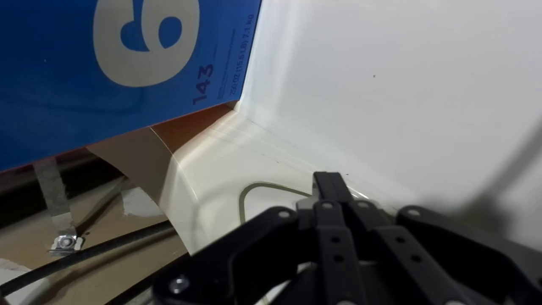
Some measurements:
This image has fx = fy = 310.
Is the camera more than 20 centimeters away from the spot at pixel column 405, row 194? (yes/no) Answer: yes
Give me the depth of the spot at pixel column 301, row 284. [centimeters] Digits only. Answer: 9
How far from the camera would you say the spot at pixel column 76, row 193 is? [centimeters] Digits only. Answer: 73
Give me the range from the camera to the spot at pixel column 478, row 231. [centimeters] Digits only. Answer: 11
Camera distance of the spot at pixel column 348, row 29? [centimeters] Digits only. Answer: 26
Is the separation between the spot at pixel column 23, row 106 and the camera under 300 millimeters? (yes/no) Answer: yes
